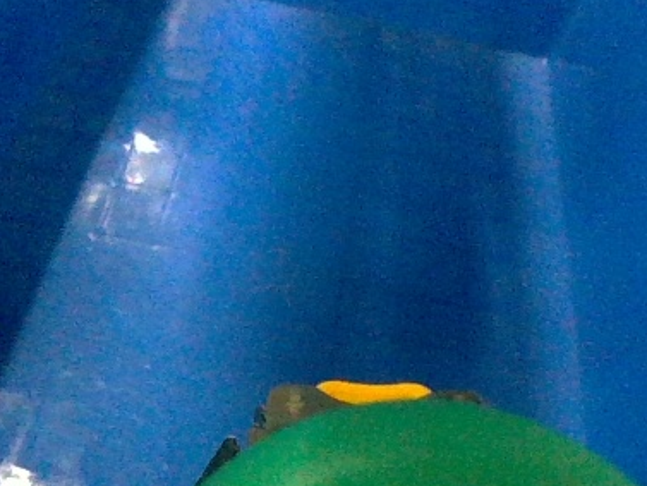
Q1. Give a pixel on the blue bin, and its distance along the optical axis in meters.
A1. 323,206, 0.38m

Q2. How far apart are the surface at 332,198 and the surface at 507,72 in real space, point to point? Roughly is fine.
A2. 0.17m

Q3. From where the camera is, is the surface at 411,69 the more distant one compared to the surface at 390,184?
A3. yes

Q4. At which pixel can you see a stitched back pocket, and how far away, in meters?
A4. I can't find the stitched back pocket in this picture.

